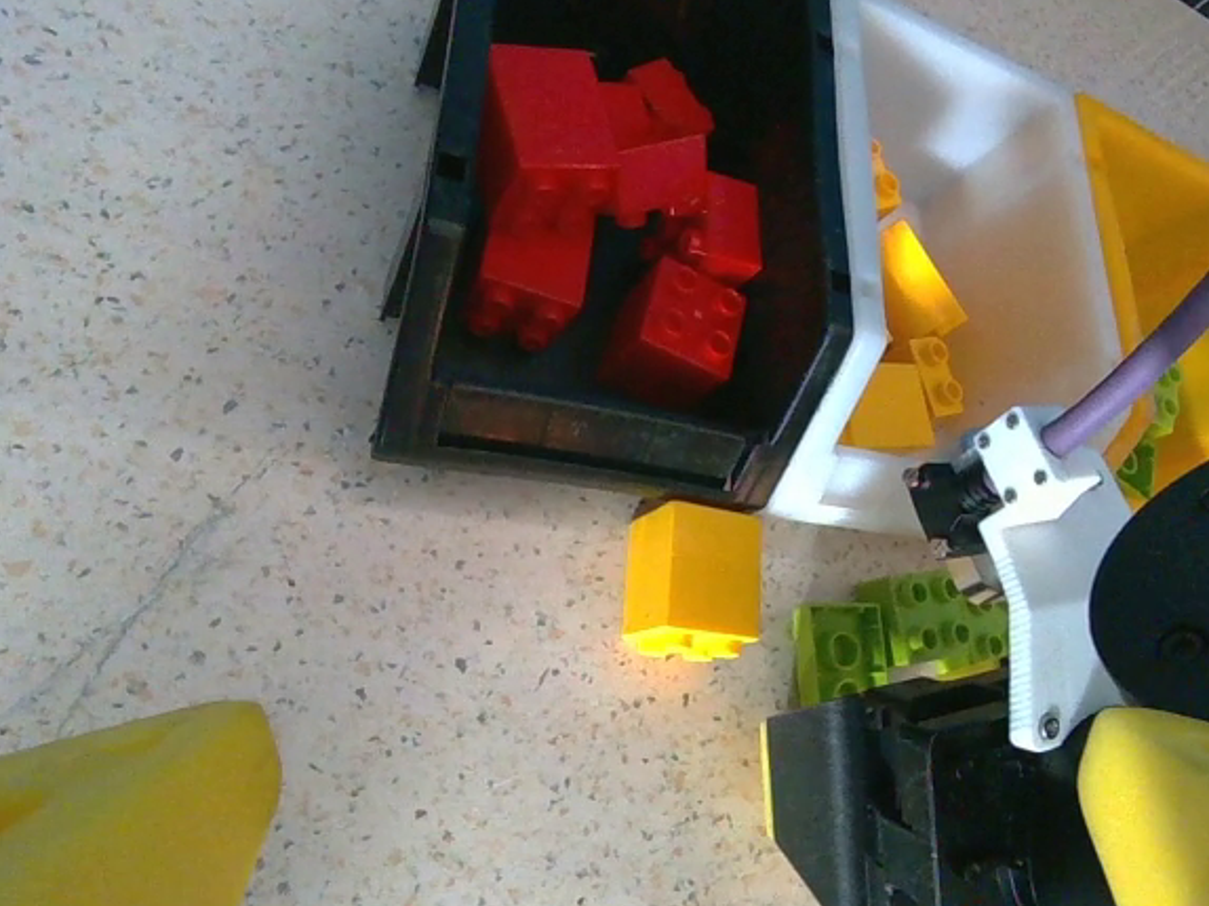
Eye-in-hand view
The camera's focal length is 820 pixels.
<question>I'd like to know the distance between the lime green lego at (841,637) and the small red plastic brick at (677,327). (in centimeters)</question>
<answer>Around 12.2 cm.</answer>
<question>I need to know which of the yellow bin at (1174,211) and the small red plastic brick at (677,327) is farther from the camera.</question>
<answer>The yellow bin is farther.</answer>
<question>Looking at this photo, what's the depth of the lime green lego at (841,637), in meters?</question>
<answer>Roughly 0.284 m.</answer>
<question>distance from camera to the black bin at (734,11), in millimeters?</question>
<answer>282 mm from the camera.</answer>
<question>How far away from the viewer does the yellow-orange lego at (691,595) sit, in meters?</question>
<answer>Around 0.238 m.</answer>
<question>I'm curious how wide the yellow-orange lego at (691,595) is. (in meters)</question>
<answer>Roughly 0.041 m.</answer>
